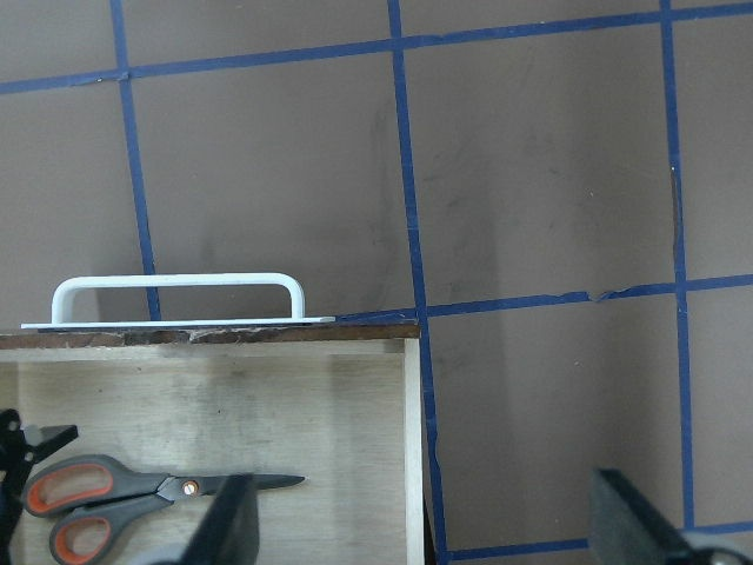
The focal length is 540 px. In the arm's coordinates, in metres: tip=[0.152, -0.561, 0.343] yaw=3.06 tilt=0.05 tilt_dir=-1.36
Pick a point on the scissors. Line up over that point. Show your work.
Scissors: at (108, 494)
Spot straight below the gripper: (403, 361)
Offset right in the picture ≈ -0.209 m
Offset up in the picture ≈ -0.098 m
Picture right, in the arm's axes = (cos(yaw), sin(yaw)) = (cos(3.06), sin(3.06)) = (-0.997, 0.082)
Picture up, in the arm's axes = (-sin(yaw), cos(yaw)) = (-0.082, -0.997)
Move = offset right × picture right + offset up × picture up = -0.209 × (-0.997, 0.082) + (-0.098) × (-0.082, -0.997) = (0.216, 0.081) m
New position = tip + move = (0.152, -0.561) + (0.216, 0.081) = (0.368, -0.480) m
Length of the move = √(0.216² + 0.081²) = 0.231 m
Lined up to begin with (within 0.02 m)? 0.231 ≥ 0.02, so no
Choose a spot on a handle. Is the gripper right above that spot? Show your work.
Handle: at (85, 479)
Spot straight below the gripper: (403, 361)
Offset right in the picture ≈ -0.227 m
Offset up in the picture ≈ -0.089 m
Picture right, in the arm's axes = (cos(yaw), sin(yaw)) = (cos(3.06), sin(3.06)) = (-0.997, 0.082)
Picture up, in the arm's axes = (-sin(yaw), cos(yaw)) = (-0.082, -0.997)
Move = offset right × picture right + offset up × picture up = -0.227 × (-0.997, 0.082) + (-0.089) × (-0.082, -0.997) = (0.234, 0.070) m
New position = tip + move = (0.152, -0.561) + (0.234, 0.070) = (0.386, -0.491) m
Length of the move = √(0.234² + 0.070²) = 0.244 m
Lined up (within 0.02 m)? 0.244 ≥ 0.02, so no
